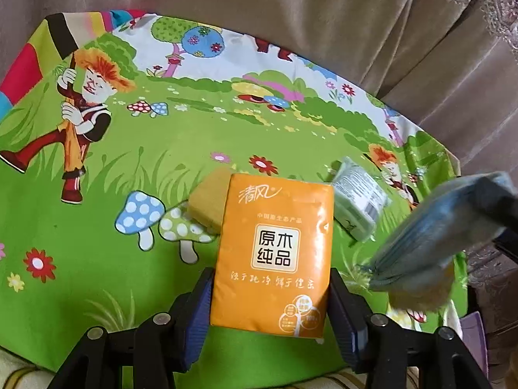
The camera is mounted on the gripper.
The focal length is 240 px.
If you stood behind the lens, would the barcode be on your right compared to the yellow sponge? yes
Which image direction, left or right, takes a centred tool away from the barcode? left
Hit the cartoon cloth near (x=105, y=246) sideways toward the farthest side edge of the frame. Which way is that, right or left? right
